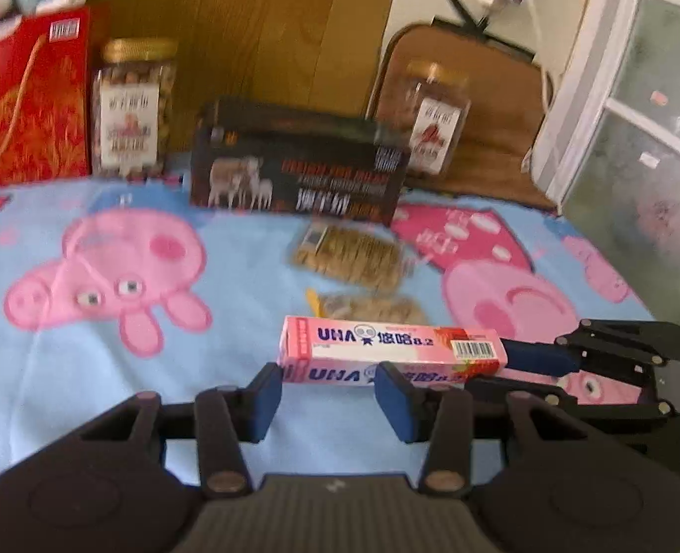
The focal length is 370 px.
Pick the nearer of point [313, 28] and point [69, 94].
It's point [69, 94].
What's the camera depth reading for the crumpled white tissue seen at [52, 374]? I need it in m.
This photo doesn't show any crumpled white tissue.
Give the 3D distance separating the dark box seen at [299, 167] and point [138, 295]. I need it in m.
It comes to 0.178 metres.
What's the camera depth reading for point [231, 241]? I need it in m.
Its depth is about 0.295 metres.
